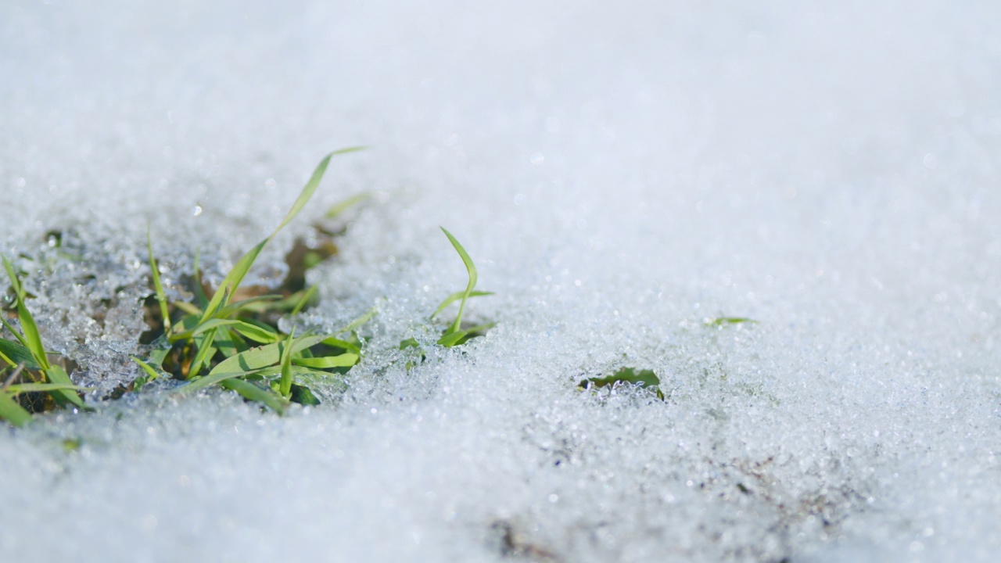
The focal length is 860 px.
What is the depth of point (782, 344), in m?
0.25
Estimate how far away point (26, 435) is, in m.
0.20
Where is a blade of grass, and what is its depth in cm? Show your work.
Position in the image: (256, 252)
Endpoints: (201, 320), (351, 147)
Apparent size = √((351 - 201)² + (320 - 147)²) = 229 px
Actual size ≈ 6.5 cm
Distance = focal length × actual size / apparent size = 860 × 6.5 / 229 = 24.4 cm
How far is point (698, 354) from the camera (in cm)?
24.4
